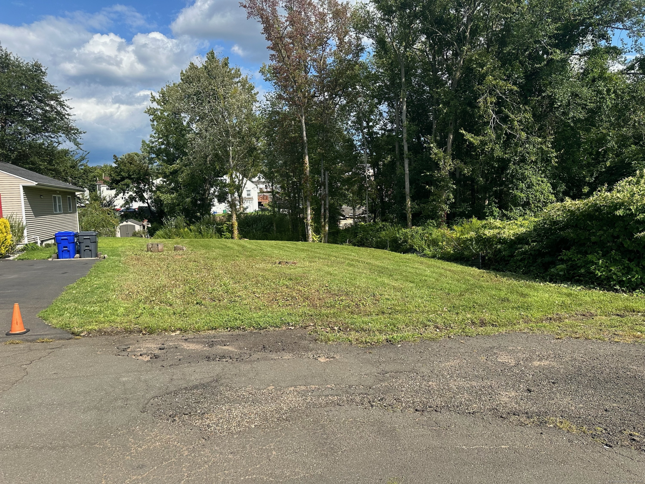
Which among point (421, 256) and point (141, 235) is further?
point (141, 235)

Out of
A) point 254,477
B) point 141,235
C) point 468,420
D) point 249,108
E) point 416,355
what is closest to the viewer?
point 254,477

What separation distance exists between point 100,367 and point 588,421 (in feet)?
16.5

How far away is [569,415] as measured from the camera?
11.0ft

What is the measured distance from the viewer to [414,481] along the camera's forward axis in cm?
258

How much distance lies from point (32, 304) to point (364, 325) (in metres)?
6.41

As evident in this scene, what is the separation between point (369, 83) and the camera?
22.5 meters

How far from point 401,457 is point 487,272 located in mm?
8463

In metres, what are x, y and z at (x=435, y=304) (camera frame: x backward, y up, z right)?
(-7.07, -1.16, 2.09)

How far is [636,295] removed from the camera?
7.41m

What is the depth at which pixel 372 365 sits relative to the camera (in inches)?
178

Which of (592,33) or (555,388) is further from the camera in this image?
(592,33)

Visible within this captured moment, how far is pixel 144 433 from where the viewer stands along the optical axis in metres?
3.15

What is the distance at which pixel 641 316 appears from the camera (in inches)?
245

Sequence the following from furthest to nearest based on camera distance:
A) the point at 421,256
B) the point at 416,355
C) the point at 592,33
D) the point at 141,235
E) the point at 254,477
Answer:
1. the point at 141,235
2. the point at 592,33
3. the point at 421,256
4. the point at 416,355
5. the point at 254,477

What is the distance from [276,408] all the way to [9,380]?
3.03m

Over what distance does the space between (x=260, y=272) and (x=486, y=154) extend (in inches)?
501

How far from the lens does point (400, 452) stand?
288 centimetres

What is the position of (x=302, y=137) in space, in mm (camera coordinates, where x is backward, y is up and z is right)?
(-23766, 6474, -1260)

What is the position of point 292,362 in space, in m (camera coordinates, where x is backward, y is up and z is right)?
(-4.64, -1.46, -0.37)

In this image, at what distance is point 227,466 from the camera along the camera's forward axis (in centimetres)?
275

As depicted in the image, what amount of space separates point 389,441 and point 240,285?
634 centimetres

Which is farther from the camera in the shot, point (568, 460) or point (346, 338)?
point (346, 338)
